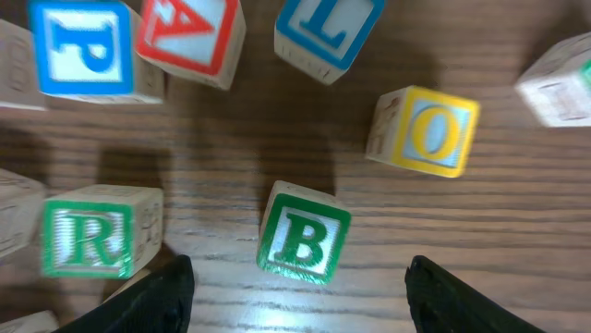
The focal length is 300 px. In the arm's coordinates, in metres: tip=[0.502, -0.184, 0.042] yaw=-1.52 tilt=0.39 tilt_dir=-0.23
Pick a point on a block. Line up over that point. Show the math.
Block: at (307, 218)
Where the gripper would land: (289, 254)
Gap right in the picture: about 0.007 m
Gap up in the picture: about 0.014 m
Picture right, in the arm's axes = (cos(yaw), sin(yaw)) = (cos(-1.52), sin(-1.52)) = (0.051, -0.999)
Picture up, in the arm's axes = (-sin(yaw), cos(yaw)) = (0.999, 0.051)
Move = gap right * picture right + gap up * picture up = 0.007 * (0.051, -0.999) + 0.014 * (0.999, 0.051) = (0.014, -0.006) m
Goal = tip + move = (0.502, -0.184) + (0.014, -0.006) = (0.516, -0.190) m
Distance to move = sqrt(0.014^2 + (-0.006)^2) = 0.015 m
Lined up already (within 0.02 m)? 0.015 < 0.02, so yes
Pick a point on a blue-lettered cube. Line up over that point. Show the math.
Blue-lettered cube: at (93, 70)
Where the gripper would land: (289, 254)
Gap right in the picture: about -0.066 m
Gap up in the picture: about 0.064 m
Picture right, in the arm's axes = (cos(yaw), sin(yaw)) = (cos(-1.52), sin(-1.52)) = (0.051, -0.999)
Picture up, in the arm's axes = (-sin(yaw), cos(yaw)) = (0.999, 0.051)
Move = gap right * picture right + gap up * picture up = -0.066 * (0.051, -0.999) + 0.064 * (0.999, 0.051) = (0.061, 0.069) m
Goal = tip + move = (0.502, -0.184) + (0.061, 0.069) = (0.563, -0.115) m
Distance to move = sqrt(0.061^2 + 0.069^2) = 0.092 m
Lined up already (within 0.02 m)? 0.092 >= 0.02, so no
